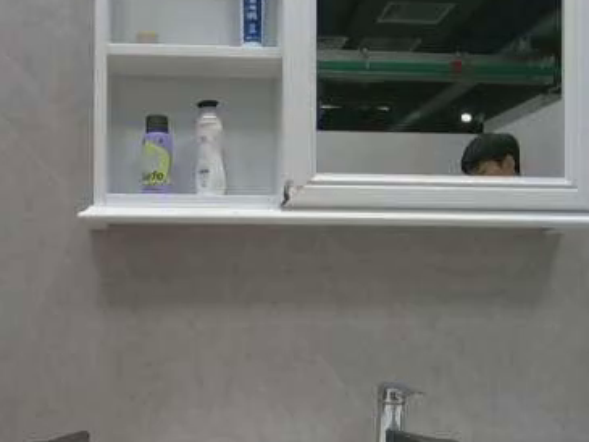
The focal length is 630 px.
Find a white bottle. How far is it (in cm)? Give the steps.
Pixel: (212, 183)
Opposite edges: (210, 100), (210, 194)
Apparent span = 194 - 100 = 94 px
Actual span ~ 14.3 cm
Distance from the camera = focal length * actual span / apparent span = 630 * 14.3 / 94 = 95.8 cm
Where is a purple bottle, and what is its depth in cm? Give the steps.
Pixel: (158, 147)
Opposite edges: (156, 115), (156, 192)
Apparent span = 192 - 115 = 77 px
Actual span ~ 11.7 cm
Distance from the camera = focal length * actual span / apparent span = 630 * 11.7 / 77 = 95.7 cm
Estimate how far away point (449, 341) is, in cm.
105.3
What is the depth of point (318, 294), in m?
1.041
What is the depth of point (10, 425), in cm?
102.1
